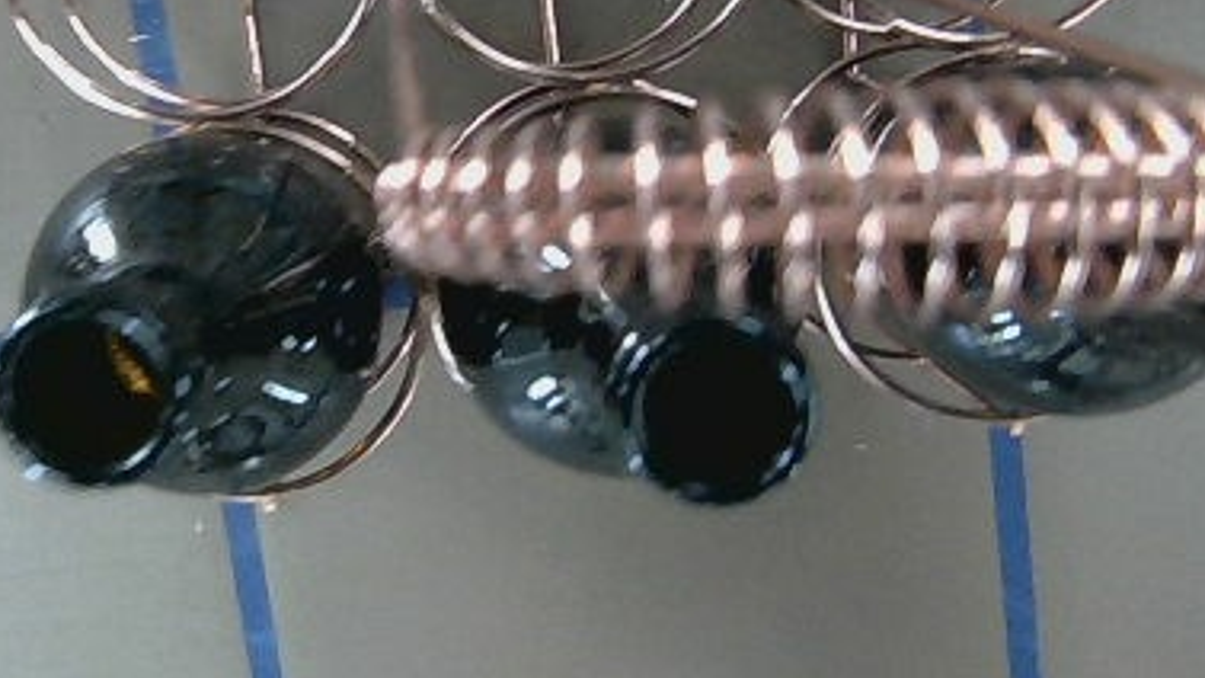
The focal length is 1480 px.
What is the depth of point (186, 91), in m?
0.436
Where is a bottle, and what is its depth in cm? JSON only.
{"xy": [186, 350], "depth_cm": 19.1}
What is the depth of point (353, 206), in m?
0.300
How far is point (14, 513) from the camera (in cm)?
45.6
